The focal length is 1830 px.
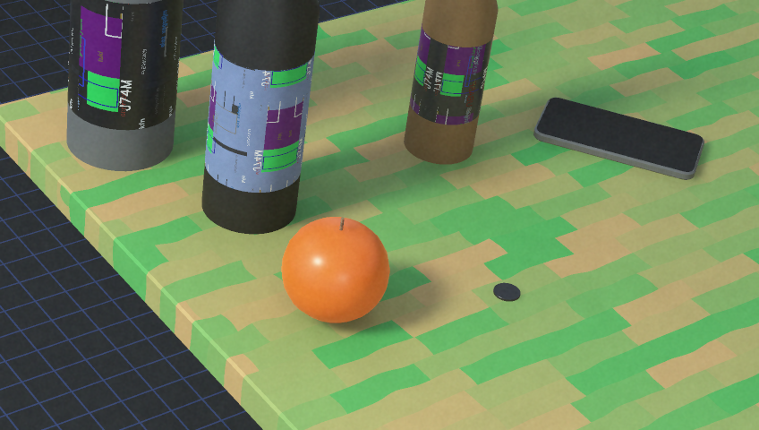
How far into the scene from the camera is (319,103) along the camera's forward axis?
1606 mm

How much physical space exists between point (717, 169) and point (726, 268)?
14.6 cm

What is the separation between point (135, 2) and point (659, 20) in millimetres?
621

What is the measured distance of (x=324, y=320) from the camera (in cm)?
133.8

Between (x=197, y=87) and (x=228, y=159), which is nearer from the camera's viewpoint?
(x=228, y=159)

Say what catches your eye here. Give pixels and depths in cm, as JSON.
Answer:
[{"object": "coin", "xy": [507, 292], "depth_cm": 141.2}]

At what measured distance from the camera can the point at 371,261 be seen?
4.342 ft

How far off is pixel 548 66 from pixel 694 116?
0.472 ft

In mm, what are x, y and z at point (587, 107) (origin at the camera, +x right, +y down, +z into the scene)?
(187, -97, 1641)

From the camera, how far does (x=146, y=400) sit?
2345mm

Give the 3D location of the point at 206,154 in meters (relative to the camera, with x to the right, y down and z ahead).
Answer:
(-0.135, -0.047, 1.428)

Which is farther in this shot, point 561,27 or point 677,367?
point 561,27

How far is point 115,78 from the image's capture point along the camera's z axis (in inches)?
56.44

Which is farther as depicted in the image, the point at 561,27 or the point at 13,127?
the point at 561,27

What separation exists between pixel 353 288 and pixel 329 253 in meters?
0.030

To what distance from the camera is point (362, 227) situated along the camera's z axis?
1343 millimetres

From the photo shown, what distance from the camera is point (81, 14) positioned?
1.416 m

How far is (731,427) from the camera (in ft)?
4.321
